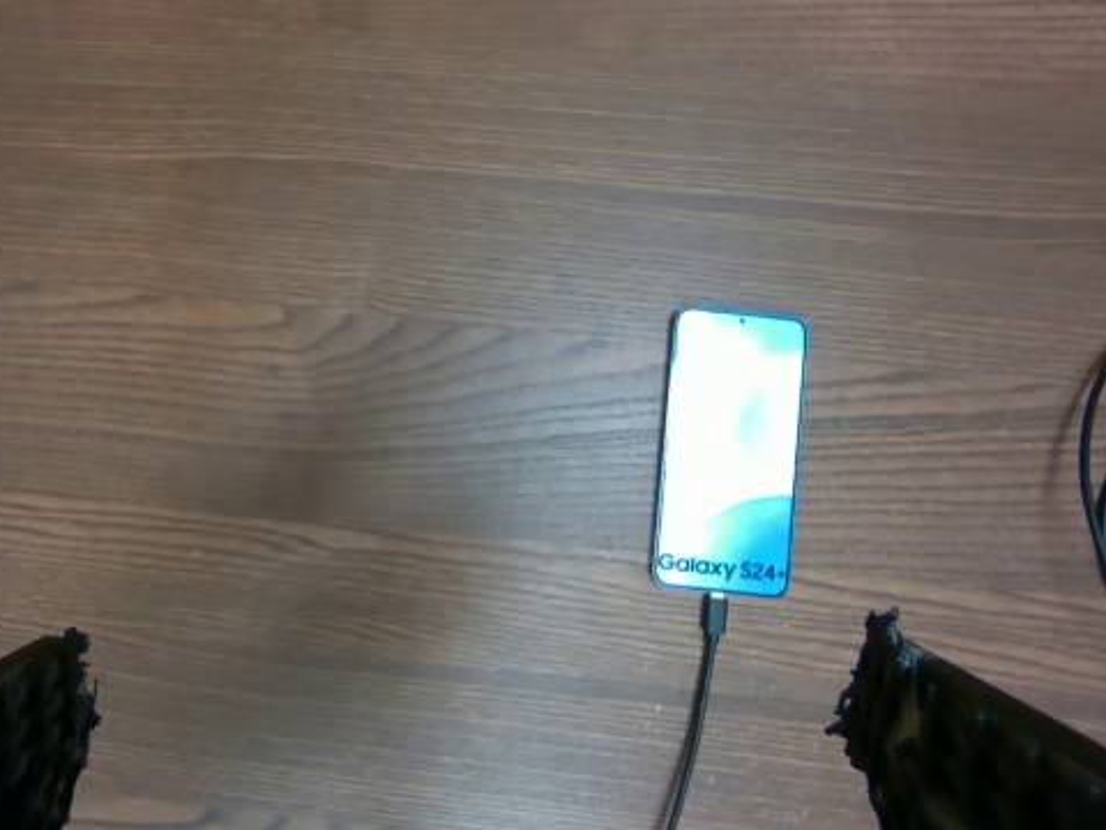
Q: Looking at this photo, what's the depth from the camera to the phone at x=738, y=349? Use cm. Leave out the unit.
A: 42.2
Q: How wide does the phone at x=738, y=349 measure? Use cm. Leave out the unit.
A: 7.4
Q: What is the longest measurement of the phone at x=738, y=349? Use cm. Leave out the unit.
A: 15.6
